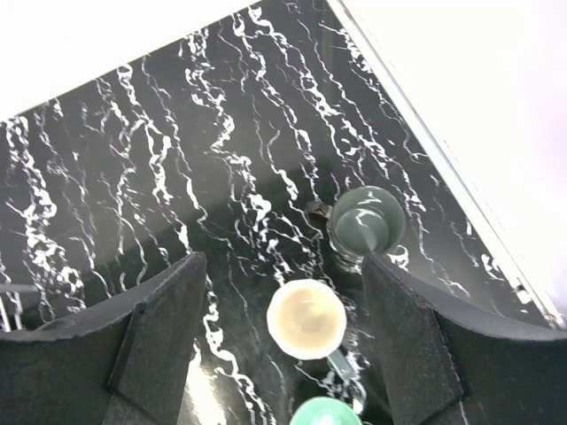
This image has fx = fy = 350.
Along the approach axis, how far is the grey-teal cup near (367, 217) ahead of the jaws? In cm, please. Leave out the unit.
23.9
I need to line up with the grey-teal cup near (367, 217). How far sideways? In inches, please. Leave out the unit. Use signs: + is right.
4.6
